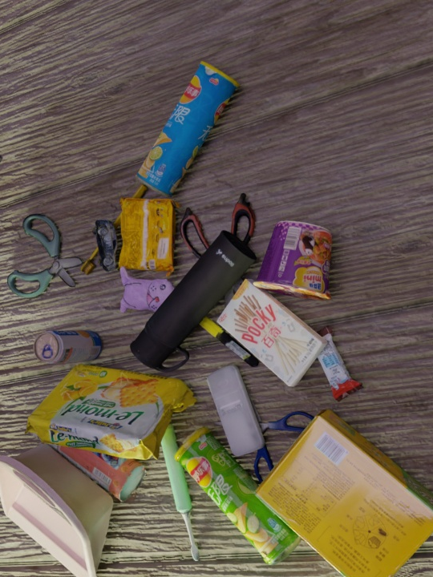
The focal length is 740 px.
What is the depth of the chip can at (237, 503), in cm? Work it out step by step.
Edges: (186, 438), (288, 554)
Actual span across the line of sight ≈ 23.4 cm
Apparent span = √((288 - 186)² + (554 - 438)²) = 154 px
Depth = focal length × actual span / apparent span = 740 × 23.4 / 154 = 112.4 cm
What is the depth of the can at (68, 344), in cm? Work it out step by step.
Edges: (34, 347), (102, 345)
Actual span across the line of sight ≈ 11.5 cm
Apparent span = √((102 - 34)² + (347 - 345)²) = 68 px
Depth = focal length × actual span / apparent span = 740 × 11.5 / 68 = 125.1 cm
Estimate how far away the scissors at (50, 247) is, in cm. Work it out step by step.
Edges: (36, 213), (36, 297)
Actual span across the line of sight ≈ 15.3 cm
Apparent span = 297 - 213 = 84 px
Depth = focal length × actual span / apparent span = 740 × 15.3 / 84 = 134.8 cm
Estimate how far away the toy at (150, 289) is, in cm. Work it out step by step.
Edges: (123, 287), (174, 287)
Actual span across the line of sight ≈ 8.3 cm
Apparent span = 174 - 123 = 51 px
Depth = focal length × actual span / apparent span = 740 × 8.3 / 51 = 120.4 cm
